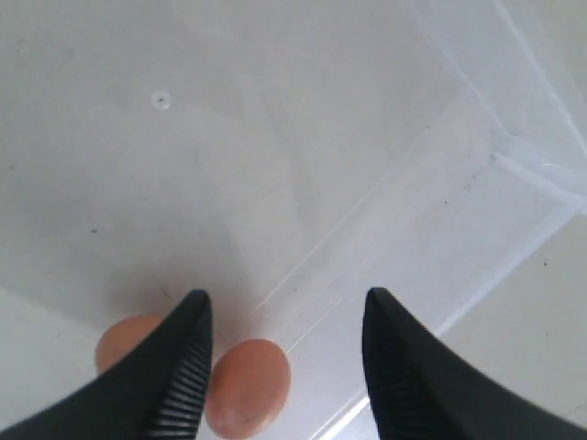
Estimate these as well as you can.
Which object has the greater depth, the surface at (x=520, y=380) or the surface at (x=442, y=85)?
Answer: The surface at (x=520, y=380), by depth.
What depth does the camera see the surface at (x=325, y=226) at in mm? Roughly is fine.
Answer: Somewhere near 252 millimeters.
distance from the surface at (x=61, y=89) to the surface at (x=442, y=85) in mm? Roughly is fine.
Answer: About 180 millimeters apart.
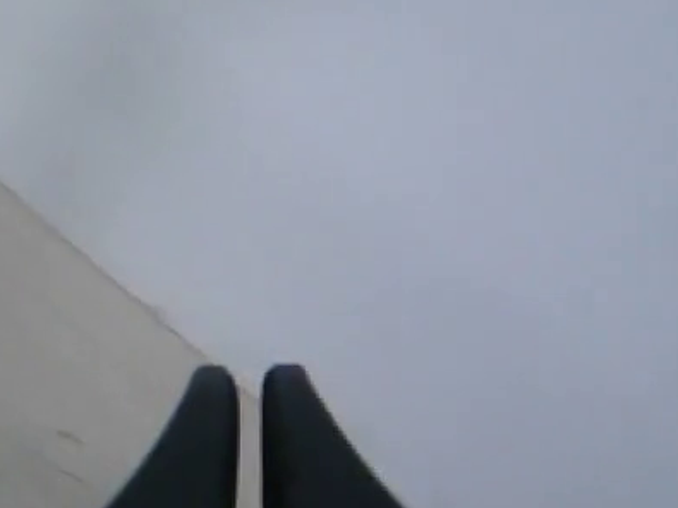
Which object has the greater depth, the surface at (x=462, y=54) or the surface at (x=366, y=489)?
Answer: The surface at (x=462, y=54), by depth.
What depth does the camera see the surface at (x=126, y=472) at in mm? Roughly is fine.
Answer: Somewhere near 524 millimeters.
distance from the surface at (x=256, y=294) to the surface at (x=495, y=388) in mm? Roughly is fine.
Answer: About 164 millimeters apart.
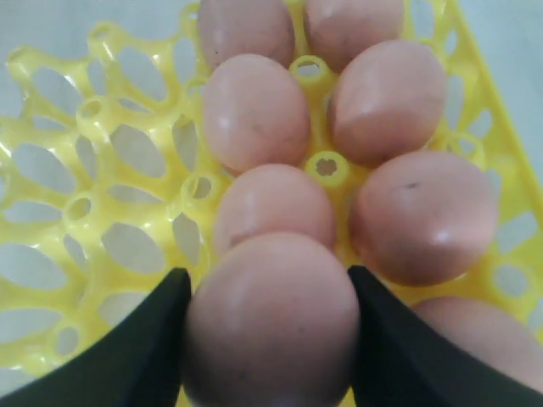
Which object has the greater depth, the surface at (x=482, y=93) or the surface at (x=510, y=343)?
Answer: The surface at (x=482, y=93), by depth.
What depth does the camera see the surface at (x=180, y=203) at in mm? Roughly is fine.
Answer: Somewhere near 164 millimeters.
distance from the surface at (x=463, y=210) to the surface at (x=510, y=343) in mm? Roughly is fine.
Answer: About 35 millimeters apart.
